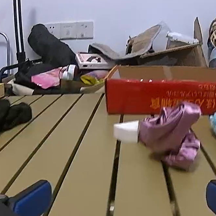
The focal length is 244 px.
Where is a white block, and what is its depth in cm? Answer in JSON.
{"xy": [126, 132], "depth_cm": 36.3}
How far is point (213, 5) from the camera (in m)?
1.11
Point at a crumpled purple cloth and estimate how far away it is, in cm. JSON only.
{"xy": [172, 132], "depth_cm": 26.6}
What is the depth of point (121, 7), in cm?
113.4
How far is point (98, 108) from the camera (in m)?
0.54
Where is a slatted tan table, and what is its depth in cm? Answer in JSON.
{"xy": [73, 165], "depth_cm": 29.8}
